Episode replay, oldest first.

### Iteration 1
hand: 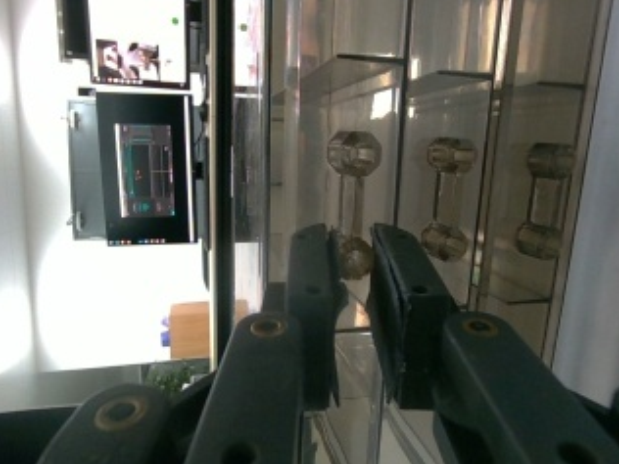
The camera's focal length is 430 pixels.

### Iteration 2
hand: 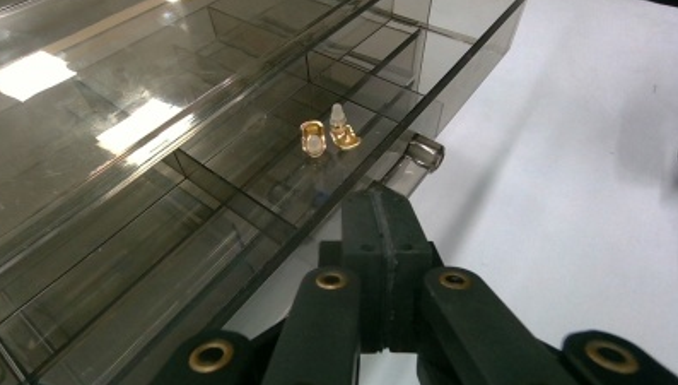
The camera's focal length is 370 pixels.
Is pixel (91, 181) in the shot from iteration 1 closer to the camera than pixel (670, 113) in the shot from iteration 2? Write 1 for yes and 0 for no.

0

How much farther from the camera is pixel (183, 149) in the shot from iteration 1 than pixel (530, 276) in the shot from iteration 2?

1.45 m

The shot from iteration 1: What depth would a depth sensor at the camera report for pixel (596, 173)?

0.14 m

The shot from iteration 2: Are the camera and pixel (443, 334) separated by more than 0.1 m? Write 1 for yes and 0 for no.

0

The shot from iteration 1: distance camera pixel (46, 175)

3.63 m

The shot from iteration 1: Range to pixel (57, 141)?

3.58 m

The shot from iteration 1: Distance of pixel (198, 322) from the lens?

3.80 m

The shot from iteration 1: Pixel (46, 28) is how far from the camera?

3.36 m

